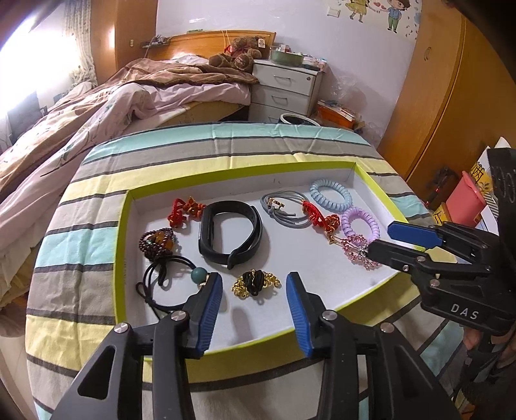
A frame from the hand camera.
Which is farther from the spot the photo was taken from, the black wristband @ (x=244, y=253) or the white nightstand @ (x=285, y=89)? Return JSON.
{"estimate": "white nightstand"}
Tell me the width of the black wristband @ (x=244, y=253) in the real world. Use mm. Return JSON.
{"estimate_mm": 50}
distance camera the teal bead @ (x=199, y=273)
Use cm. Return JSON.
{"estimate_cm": 13.8}
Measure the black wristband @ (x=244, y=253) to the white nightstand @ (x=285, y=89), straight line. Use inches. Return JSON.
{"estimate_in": 47.2}
